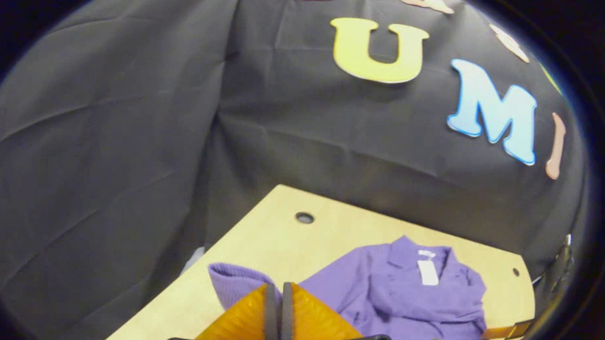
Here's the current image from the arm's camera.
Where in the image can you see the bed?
No bed in view
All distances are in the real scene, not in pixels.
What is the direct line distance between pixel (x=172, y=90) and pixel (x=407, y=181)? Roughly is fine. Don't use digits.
Ninety-five centimetres
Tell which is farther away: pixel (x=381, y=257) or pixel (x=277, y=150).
Pixel (x=277, y=150)
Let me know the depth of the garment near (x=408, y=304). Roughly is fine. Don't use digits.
Twenty-six centimetres
